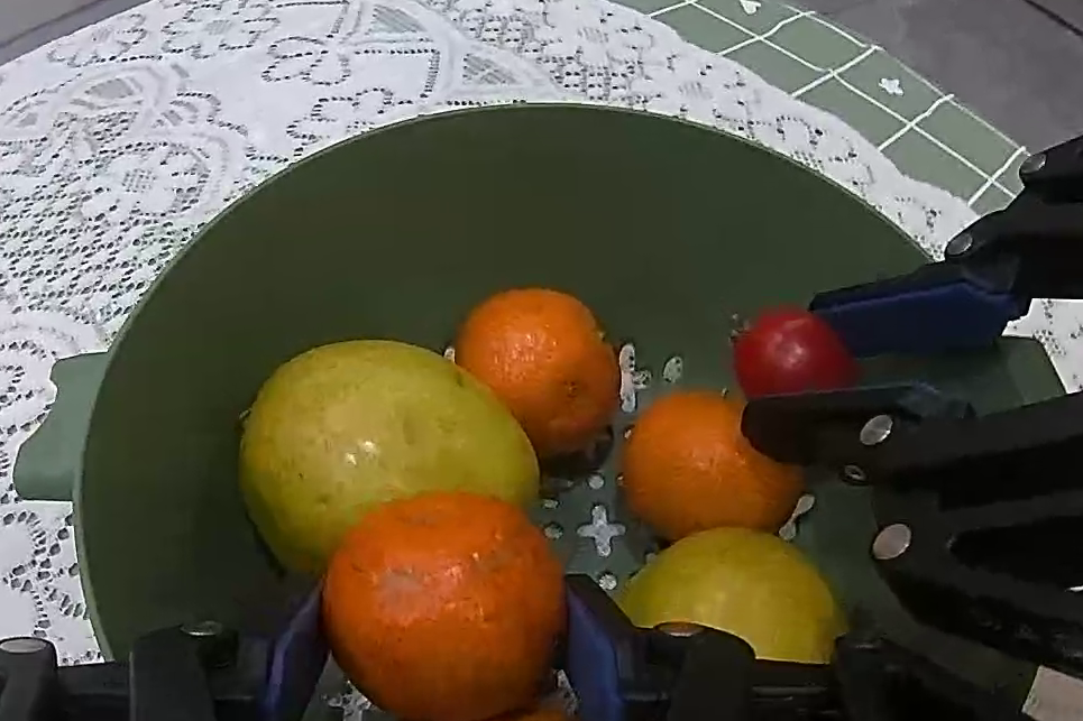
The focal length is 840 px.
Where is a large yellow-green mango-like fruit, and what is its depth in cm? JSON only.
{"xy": [383, 449], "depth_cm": 17.4}
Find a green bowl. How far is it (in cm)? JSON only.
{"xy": [170, 364], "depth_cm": 17.6}
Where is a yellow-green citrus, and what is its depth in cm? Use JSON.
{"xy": [736, 602], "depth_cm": 14.9}
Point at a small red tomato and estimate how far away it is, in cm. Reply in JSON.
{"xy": [787, 348], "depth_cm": 18.0}
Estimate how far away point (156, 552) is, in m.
0.157
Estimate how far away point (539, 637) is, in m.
0.134
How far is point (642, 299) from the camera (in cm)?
24.1
